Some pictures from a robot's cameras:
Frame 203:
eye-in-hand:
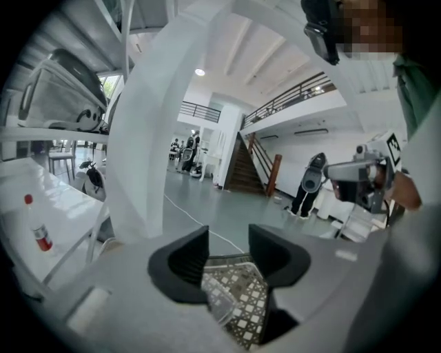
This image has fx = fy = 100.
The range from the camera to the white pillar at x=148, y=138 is 0.33 m.
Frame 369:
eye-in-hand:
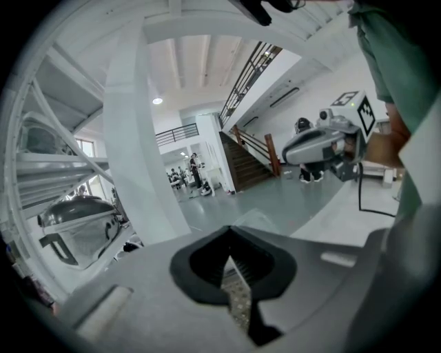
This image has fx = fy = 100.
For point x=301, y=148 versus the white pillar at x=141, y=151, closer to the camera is point x=301, y=148.
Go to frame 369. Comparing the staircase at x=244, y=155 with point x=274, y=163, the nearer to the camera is point x=274, y=163.
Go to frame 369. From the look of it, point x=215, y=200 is 2.43 m from the camera.
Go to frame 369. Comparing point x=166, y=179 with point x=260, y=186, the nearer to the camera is point x=166, y=179.
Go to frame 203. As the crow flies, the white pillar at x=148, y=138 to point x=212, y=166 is 2.87 m.
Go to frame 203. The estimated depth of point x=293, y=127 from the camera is 2.92 m.
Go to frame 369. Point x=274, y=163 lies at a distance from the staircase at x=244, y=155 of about 1.18 m.
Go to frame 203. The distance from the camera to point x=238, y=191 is 2.62 m.
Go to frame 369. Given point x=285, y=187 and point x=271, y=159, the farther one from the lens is point x=271, y=159.
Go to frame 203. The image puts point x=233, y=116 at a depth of 2.45 m.
